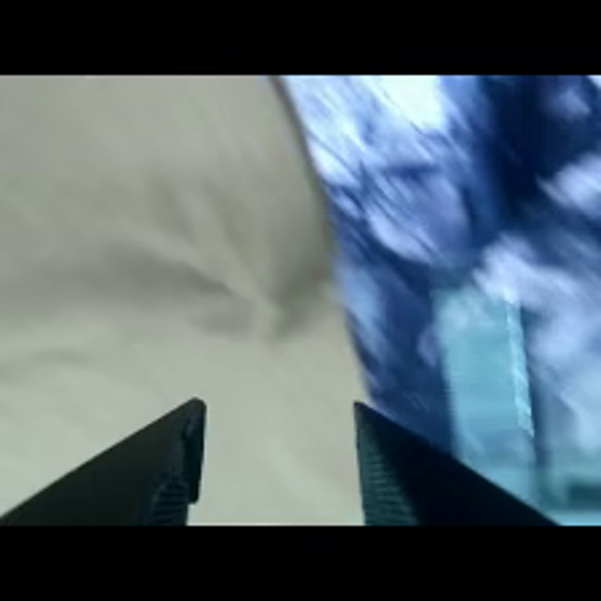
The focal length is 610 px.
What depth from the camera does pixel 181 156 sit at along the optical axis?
0.199 metres

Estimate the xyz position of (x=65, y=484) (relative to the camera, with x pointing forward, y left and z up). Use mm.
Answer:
(109, 35, -27)

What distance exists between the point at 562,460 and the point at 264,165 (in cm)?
19.3

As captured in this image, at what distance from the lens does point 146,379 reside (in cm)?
28.8

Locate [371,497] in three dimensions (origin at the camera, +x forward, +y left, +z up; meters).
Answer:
(0.147, -0.026, -0.039)

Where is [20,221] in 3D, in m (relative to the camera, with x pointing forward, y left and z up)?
(0.231, 0.090, 0.042)

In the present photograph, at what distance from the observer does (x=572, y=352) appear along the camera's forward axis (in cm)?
23.3

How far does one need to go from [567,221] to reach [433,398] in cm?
9.7

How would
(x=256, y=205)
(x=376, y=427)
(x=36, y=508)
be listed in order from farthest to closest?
1. (x=256, y=205)
2. (x=376, y=427)
3. (x=36, y=508)

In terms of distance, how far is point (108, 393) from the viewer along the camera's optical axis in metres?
0.299

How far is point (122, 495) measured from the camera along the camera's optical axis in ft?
0.345

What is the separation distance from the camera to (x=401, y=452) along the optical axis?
0.130 metres

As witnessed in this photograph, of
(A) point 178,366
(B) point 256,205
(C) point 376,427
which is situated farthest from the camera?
(A) point 178,366

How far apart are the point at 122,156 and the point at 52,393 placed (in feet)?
0.482

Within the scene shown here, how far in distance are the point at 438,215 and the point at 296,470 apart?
0.169 meters

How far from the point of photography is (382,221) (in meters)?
0.204

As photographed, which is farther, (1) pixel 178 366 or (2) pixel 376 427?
(1) pixel 178 366

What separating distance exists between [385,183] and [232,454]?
0.580 feet

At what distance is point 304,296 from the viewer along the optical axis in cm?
23.4

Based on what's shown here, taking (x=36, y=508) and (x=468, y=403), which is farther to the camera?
(x=468, y=403)

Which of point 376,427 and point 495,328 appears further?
point 495,328

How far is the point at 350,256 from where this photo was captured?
0.711 feet
